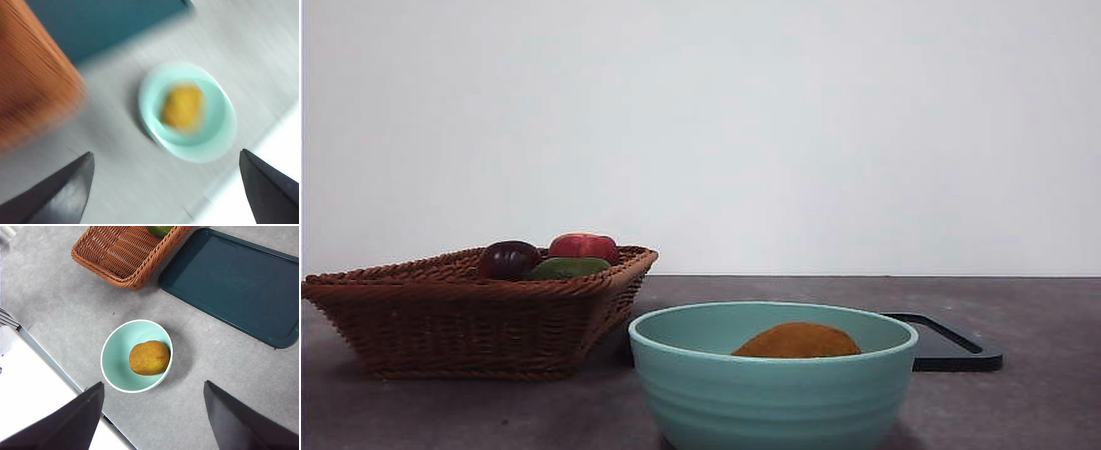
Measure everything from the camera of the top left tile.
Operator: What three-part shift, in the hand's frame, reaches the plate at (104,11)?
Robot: Travel 9.8 centimetres to the left, 4.7 centimetres up and 32.1 centimetres forward.
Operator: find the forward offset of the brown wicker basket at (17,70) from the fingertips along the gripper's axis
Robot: Approximately 20.8 centimetres.
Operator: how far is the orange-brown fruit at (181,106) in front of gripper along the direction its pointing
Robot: Close to 20.3 centimetres.
